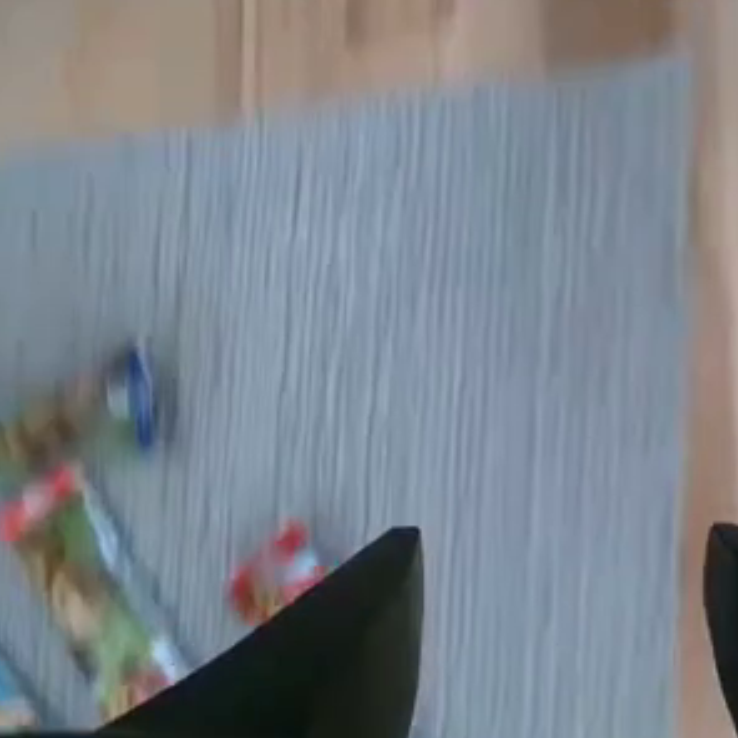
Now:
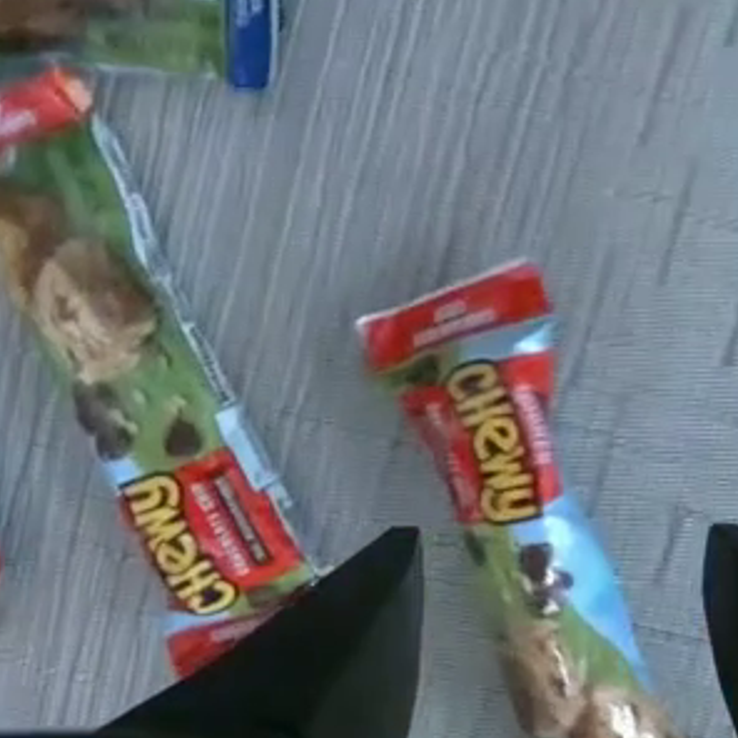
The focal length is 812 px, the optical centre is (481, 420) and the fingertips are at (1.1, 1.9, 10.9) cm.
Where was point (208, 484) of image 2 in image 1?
[143, 690]
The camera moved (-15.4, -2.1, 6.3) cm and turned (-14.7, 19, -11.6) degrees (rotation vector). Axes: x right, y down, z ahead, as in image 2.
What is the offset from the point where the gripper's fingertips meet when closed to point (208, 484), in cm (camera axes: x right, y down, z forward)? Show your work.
Match in image 1: (143, 690)
Lens distortion: small
Without the rotation = (143, 690) rotated by (14.7, -19, 11.6) degrees = (-251, 392)
Shift in x = -251 - 208 = -459 px
Pixels from centre = -251 - 481 = -732 px
Depth = (focal length × move right - pixels from centre × move ahead) / shift = (812 × (-15.4) - (-732) × 6.3) / (-459) = (-12504.8 - (-4611.6)) / (-459) = -7893.2 / (-459) = 17.2 cm
Right of the camera = (x - centre x) × depth / focal length = (208 - 481) × 17.2 / 812 = -5.8 cm
Down from the camera = (y - centre y) × depth / focal length = (484 - 420) × 17.2 / 812 = 1.4 cm
Offset = (right, down, depth) - fingertips = (-5.8, 1.4, 17.2) - (1.1, 1.9, 10.9) = (-6.9, -0.5, 6.3) cm
If I closed now, would that point be between the fingertips? no
